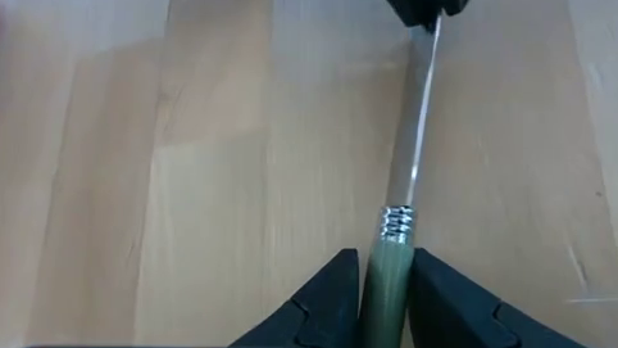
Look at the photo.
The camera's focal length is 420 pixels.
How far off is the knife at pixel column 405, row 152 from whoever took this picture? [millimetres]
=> 114 mm.
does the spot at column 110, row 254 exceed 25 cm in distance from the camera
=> No.
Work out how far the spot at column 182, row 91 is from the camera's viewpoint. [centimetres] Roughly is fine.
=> 15 cm.
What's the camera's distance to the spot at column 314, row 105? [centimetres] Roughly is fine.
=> 13 cm.
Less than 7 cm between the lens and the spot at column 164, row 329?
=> No.
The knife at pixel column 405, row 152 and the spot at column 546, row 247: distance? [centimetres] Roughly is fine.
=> 4 cm.
